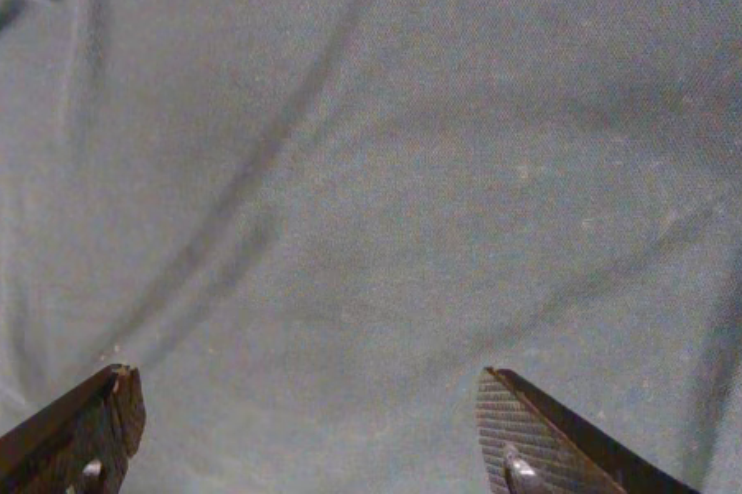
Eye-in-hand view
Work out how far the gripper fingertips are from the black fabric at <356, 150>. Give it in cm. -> It's 12.0 cm.
